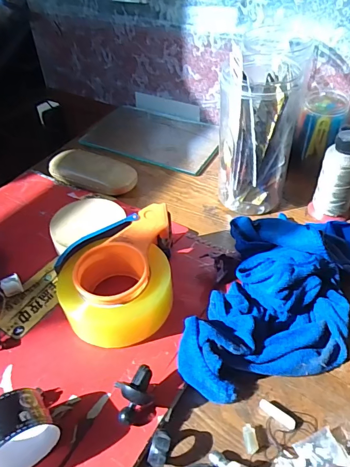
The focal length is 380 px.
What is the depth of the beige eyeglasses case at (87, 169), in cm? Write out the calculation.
Edges: (49, 161), (136, 185)
Actual size ≈ 14.7 cm
Apparent size = √((136 - 49)² + (185 - 161)²) = 90 px
Depth = focal length · actual size / apparent size = 380 · 14.7 / 90 = 62.1 cm
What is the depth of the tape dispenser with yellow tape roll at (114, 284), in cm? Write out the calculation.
Edges: (142, 209), (142, 342)
Actual size ≈ 15.1 cm
Apparent size = 342 - 209 = 133 px
Depth = focal length · actual size / apparent size = 380 · 15.1 / 133 = 43.1 cm
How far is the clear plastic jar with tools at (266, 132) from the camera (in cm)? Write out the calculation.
Edges: (276, 27), (232, 212)
Actual size ≈ 26.2 cm
Apparent size = √((276 - 232)² + (212 - 27)²) = 190 px
Depth = focal length · actual size / apparent size = 380 · 26.2 / 190 = 52.4 cm
